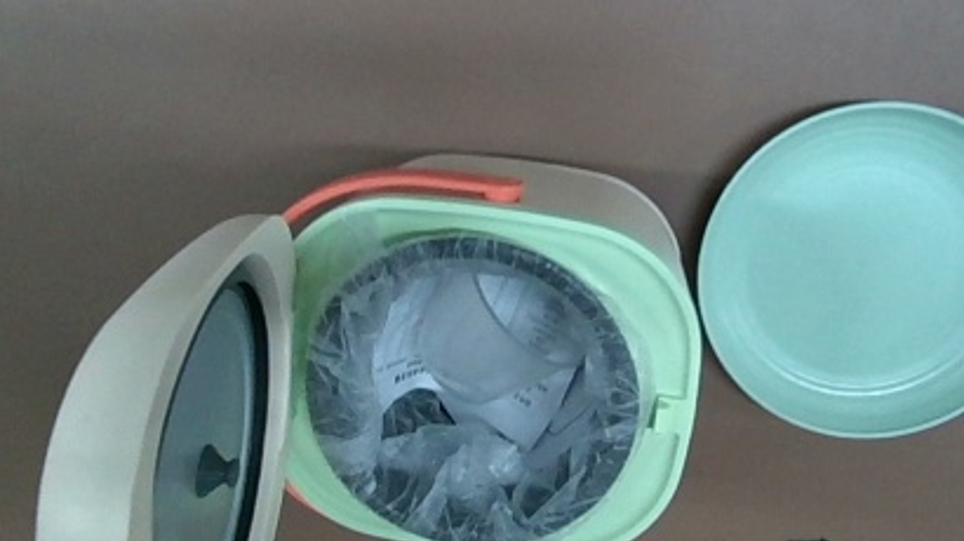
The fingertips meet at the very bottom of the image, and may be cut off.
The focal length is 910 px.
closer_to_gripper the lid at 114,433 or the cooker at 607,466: lid
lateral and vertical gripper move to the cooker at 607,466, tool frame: right: 18 mm, down: 73 mm
